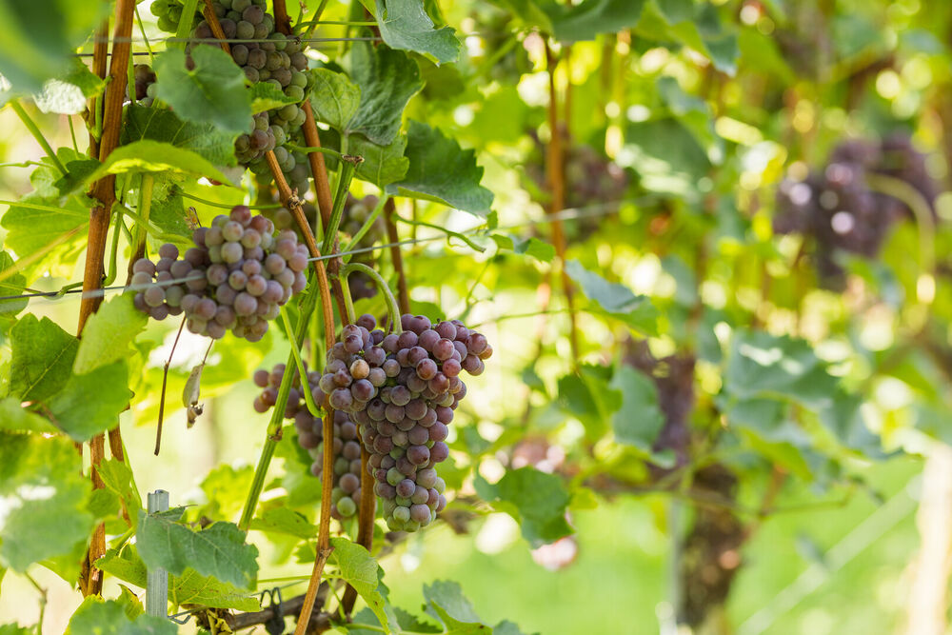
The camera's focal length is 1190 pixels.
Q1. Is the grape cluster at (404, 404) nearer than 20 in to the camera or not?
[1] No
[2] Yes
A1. 1

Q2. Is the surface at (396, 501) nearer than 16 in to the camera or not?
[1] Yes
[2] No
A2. 2

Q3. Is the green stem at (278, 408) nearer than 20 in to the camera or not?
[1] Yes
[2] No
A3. 2

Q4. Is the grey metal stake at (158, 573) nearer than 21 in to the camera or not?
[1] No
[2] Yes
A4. 1

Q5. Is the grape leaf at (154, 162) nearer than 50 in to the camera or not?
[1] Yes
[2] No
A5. 1

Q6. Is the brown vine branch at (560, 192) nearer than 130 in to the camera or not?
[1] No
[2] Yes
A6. 2

